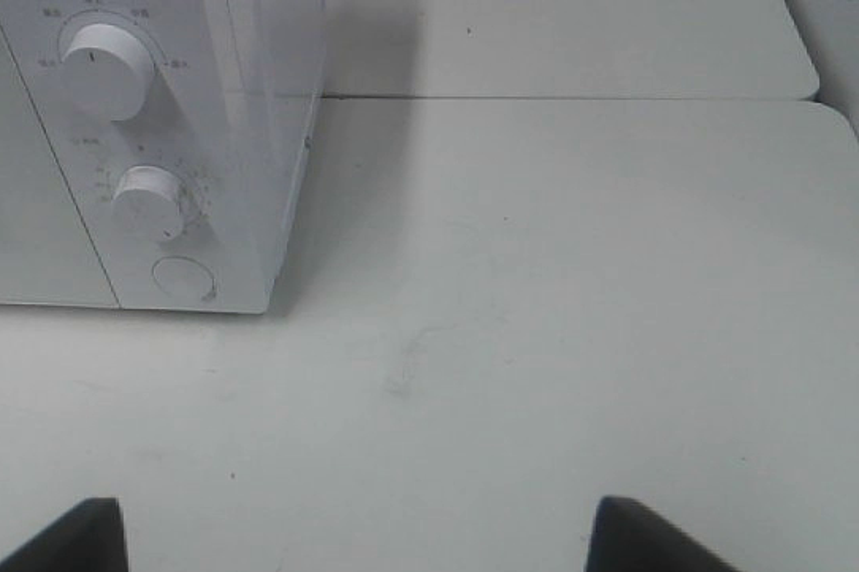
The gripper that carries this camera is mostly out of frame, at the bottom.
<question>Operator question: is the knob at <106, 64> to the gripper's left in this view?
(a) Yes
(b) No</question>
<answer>a</answer>
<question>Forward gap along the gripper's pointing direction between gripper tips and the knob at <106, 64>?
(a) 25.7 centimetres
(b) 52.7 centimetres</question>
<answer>a</answer>
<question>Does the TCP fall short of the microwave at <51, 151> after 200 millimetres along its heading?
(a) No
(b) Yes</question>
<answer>b</answer>
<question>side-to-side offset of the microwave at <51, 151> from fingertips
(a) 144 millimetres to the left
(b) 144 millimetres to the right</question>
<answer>a</answer>
